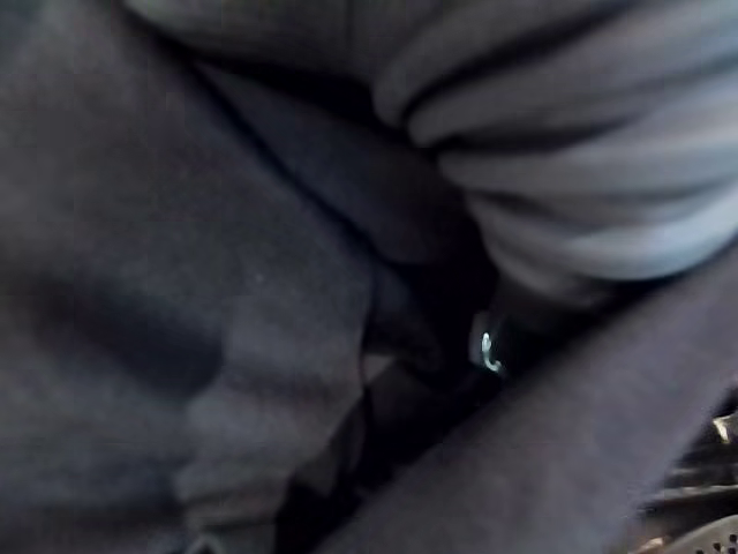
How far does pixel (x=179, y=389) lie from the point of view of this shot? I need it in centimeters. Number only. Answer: 7.7
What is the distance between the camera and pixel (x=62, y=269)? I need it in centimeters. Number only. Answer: 6.8
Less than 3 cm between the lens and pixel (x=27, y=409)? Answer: no
